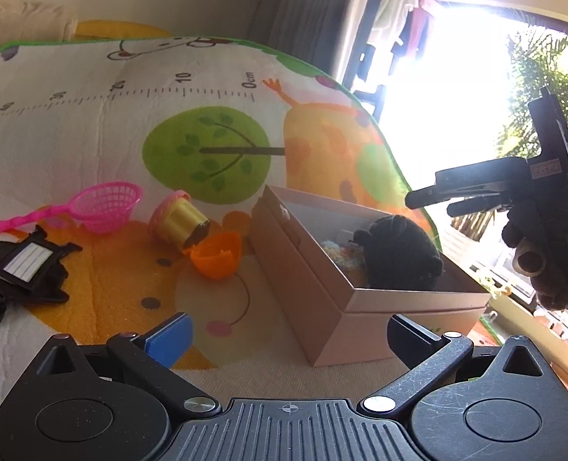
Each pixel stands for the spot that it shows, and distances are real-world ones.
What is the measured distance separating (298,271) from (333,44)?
0.701m

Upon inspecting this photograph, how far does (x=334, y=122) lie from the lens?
469 millimetres

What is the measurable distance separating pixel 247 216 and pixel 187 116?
0.155 meters

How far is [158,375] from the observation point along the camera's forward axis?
7.0cm

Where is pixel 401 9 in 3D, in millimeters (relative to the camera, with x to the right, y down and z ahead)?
(726, -1397, 1425)

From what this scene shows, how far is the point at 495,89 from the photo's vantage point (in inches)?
59.41

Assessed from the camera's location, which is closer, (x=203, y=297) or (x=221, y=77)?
(x=203, y=297)

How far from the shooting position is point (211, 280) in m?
0.258

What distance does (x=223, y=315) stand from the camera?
8.70 inches

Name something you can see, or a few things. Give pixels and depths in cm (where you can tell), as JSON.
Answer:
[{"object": "black plush toy", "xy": [402, 254], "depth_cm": 26.4}, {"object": "pink net scoop", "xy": [108, 205]}, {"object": "yellow cup", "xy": [177, 222], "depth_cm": 26.7}, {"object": "black tag holder", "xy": [23, 262]}, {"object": "pink cardboard box", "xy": [328, 299], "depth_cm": 19.8}, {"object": "orange shell", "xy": [218, 254], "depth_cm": 26.2}]

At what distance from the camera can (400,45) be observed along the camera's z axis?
5.235ft

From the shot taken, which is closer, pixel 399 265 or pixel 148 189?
pixel 399 265

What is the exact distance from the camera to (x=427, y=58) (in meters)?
1.791

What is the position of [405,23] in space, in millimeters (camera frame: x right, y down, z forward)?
(797, -1393, 1560)

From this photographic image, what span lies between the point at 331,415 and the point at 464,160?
239.4 cm

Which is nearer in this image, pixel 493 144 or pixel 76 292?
pixel 76 292

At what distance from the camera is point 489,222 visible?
1.602 metres

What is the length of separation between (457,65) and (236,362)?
2428mm
